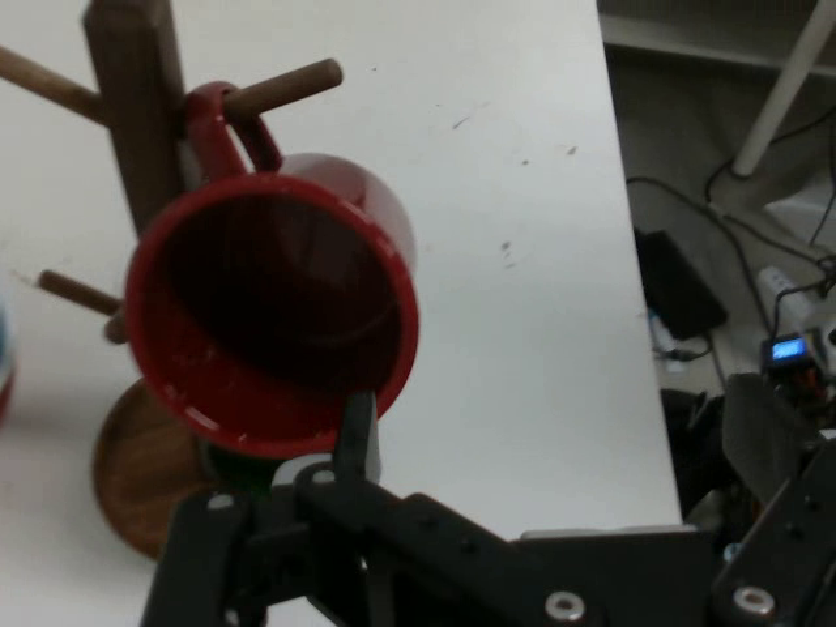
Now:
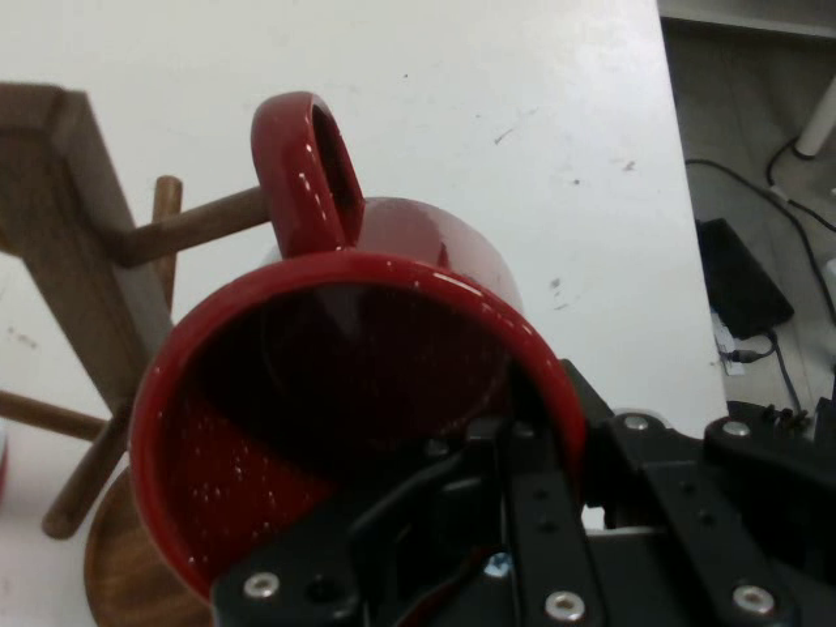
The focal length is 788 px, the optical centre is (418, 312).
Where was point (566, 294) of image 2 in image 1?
[514, 255]
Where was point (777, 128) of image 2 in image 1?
[715, 151]
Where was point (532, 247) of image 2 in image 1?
[485, 216]
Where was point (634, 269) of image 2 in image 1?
[574, 236]
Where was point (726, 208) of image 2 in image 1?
[667, 221]
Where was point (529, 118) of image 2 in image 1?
[484, 108]
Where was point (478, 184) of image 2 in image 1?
[438, 162]
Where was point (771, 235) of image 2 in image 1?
[708, 247]
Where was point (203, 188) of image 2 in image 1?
hidden
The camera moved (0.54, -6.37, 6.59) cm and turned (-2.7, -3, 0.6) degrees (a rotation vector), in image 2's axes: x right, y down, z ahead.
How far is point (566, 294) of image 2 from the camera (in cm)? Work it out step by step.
Same point in image 1: (514, 255)
Lens distortion: small
Corrected for the turn = (514, 255) rotated by (2.7, 3, -0.6) degrees = (556, 216)
Shift in y = 216 - 294 = -78 px
Pixels from centre = 216 - 312 = -96 px
Depth = (focal length × move down - pixels from centre × move ahead) / shift = (788 × (-6.37) - (-96) × 6.59) / (-78) = (-5019.56 - (-632.64)) / (-78) = -4386.92 / (-78) = 56.2 cm
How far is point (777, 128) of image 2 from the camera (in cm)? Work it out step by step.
Same point in image 1: (715, 151)
Lens distortion: small
Corrected for the turn = (715, 151) rotated by (2.7, 3, -0.6) degrees = (765, 105)
Shift in y = 105 - 128 = -23 px
Pixels from centre = 105 - 312 = -207 px
Depth = (focal length × move down - pixels from centre × move ahead) / shift = (788 × (-6.37) - (-207) × 6.59) / (-23) = (-5019.56 - (-1364.13)) / (-23) = -3655.43 / (-23) = 158.9 cm
